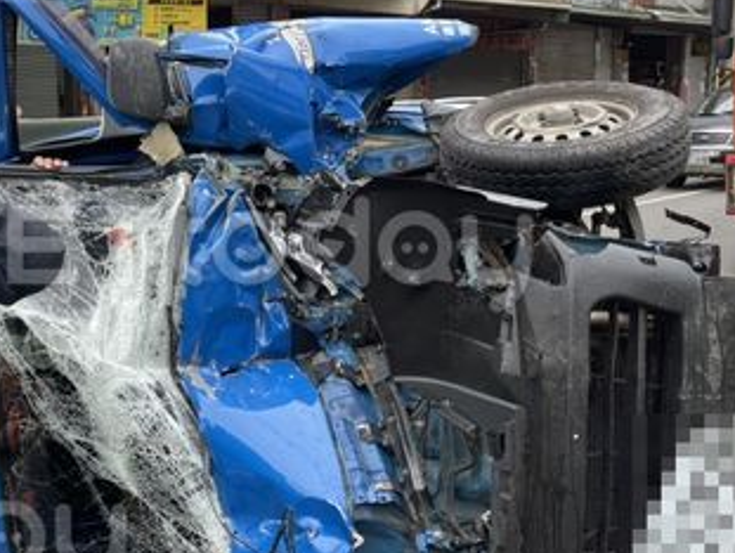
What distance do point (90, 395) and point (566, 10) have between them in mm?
18513

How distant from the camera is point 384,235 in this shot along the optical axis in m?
2.76

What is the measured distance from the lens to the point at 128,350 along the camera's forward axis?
238cm

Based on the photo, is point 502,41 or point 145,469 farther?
point 502,41

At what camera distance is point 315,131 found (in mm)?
2832

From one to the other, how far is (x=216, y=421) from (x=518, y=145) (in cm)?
133

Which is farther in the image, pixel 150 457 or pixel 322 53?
pixel 322 53

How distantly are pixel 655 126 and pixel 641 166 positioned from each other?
19 centimetres

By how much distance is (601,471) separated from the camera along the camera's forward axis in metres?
2.06

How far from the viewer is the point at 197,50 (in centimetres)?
284

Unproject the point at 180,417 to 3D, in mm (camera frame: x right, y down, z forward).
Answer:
(-416, 314, 2321)

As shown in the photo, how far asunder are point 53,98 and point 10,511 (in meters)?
9.51

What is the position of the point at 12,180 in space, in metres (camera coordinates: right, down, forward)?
(-0.92, -0.25, 2.66)

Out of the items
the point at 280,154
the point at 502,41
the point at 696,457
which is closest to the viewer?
the point at 696,457

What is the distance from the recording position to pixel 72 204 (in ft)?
8.56

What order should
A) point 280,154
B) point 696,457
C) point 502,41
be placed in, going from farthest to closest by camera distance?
point 502,41
point 280,154
point 696,457

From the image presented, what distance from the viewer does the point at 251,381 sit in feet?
8.01

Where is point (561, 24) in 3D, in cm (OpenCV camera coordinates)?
(395, -519, 2231)

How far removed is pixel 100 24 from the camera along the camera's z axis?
38.2 ft

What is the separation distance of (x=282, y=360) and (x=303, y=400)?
0.18 meters

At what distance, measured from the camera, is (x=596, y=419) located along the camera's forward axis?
2050 millimetres

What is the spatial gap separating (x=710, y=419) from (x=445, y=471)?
0.61 m

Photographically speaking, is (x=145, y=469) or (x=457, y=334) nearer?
(x=145, y=469)
